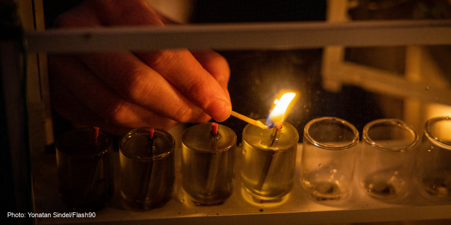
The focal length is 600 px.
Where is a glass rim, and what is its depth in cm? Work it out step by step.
Location: (83, 156)
Edge pixels: (55, 144), (112, 142)
Size in the image = √((112 - 55)² + (144 - 142)²) = 57 px
Actual size ≈ 2.9 cm
Depth = focal length · actual size / size in the image = 600 · 2.9 / 57 = 30.5 cm
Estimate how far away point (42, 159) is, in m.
0.346
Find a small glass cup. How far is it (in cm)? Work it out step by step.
Location: (328, 158)
Edge pixels: (325, 200), (331, 117)
Size in the image = √((331 - 325)² + (200 - 117)²) = 83 px
Actual size ≈ 4.7 cm
Depth = focal length · actual size / size in the image = 600 · 4.7 / 83 = 34.0 cm
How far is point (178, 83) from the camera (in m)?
0.326
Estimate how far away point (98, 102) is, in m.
0.341
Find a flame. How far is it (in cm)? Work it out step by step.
Location: (280, 109)
Edge pixels: (269, 125), (291, 92)
Size in the image = √((291 - 269)² + (125 - 92)²) = 40 px
Actual size ≈ 2.0 cm
Depth = focal length · actual size / size in the image = 600 · 2.0 / 40 = 30.0 cm
